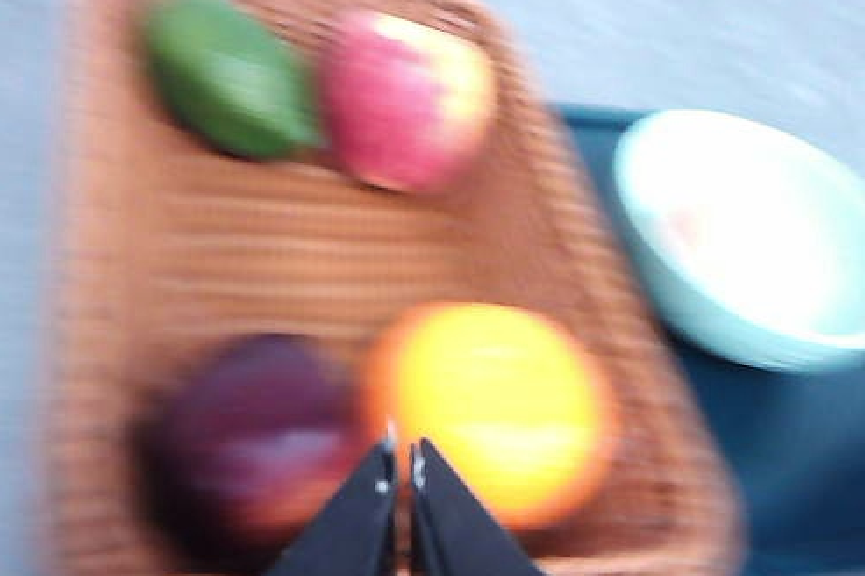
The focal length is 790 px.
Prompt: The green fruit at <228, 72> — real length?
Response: 3.6 in

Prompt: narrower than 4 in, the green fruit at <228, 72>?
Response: Yes

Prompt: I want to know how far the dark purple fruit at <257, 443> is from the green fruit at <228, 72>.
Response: 6.8 in

